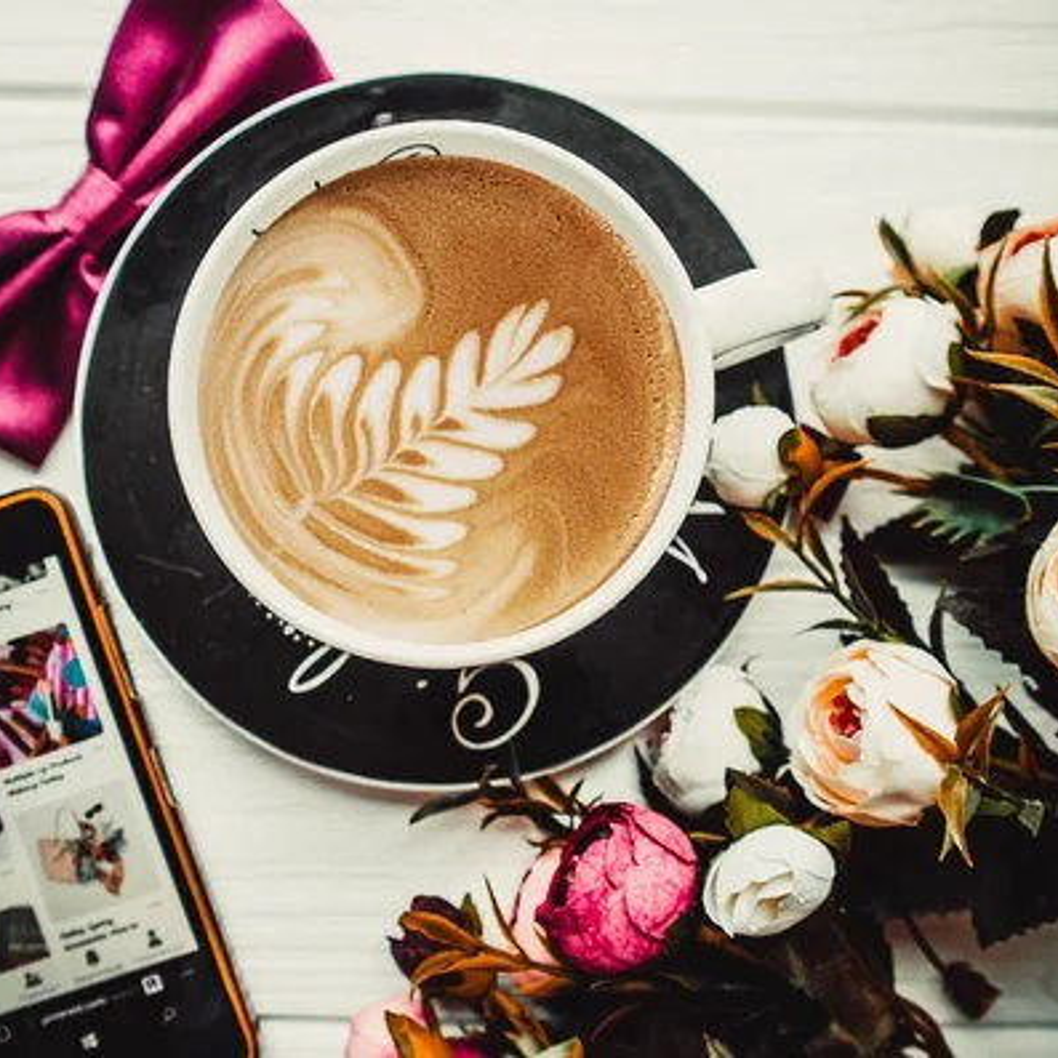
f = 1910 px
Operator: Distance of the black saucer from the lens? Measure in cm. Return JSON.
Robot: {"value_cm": 43.4}
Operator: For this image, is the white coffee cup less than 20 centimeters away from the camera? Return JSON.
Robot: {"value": false}
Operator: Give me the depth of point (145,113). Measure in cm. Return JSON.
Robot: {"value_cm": 43.9}
